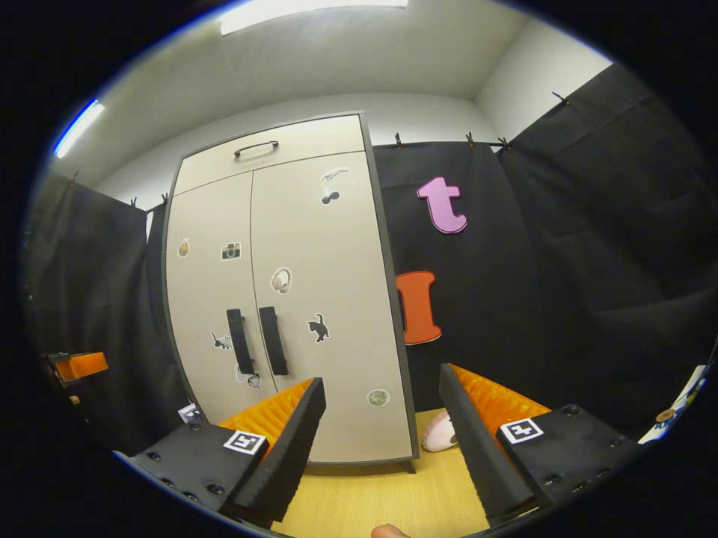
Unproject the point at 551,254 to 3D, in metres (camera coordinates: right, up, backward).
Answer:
(0.799, 0.076, -0.760)

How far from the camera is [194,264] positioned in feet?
1.549

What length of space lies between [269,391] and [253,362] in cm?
8.1

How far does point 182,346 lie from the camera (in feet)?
1.422

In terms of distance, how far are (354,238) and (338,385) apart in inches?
13.07

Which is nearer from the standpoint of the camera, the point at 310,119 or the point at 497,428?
the point at 497,428

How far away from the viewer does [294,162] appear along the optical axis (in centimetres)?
49.7

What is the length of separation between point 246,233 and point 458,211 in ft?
2.708

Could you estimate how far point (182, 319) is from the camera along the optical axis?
445 millimetres

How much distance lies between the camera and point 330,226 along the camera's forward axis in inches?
18.40

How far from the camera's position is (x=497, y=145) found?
957mm

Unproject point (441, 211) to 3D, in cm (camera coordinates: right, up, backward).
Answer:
(34.0, 27.6, -92.6)

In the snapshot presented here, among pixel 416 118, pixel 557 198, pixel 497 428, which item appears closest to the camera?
pixel 497 428

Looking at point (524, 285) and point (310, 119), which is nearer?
point (310, 119)

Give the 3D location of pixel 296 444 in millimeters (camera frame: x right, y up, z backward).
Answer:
(-30, -88, -77)

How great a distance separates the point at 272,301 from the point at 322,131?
47.6 centimetres

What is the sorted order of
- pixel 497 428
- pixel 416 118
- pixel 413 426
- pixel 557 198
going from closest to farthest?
pixel 497 428
pixel 413 426
pixel 557 198
pixel 416 118

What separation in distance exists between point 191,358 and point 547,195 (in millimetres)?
1381

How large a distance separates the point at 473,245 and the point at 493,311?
1.059ft

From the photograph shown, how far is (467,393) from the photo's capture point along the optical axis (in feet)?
0.330

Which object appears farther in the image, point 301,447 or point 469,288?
point 469,288

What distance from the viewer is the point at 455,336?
851 millimetres

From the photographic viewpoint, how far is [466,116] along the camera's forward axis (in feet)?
4.275
